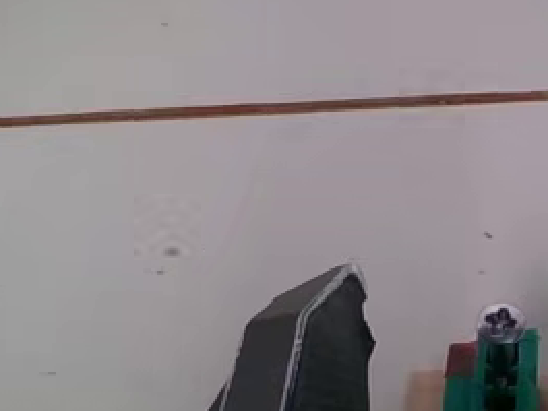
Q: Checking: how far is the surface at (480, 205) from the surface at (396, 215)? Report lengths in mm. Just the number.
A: 16
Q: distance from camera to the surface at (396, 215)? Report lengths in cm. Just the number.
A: 14.6
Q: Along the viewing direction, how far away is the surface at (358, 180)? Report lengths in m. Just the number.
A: 0.155
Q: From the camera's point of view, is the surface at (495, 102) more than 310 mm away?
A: nope
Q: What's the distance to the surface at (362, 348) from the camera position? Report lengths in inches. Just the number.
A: 3.7
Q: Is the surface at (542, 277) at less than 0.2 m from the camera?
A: yep
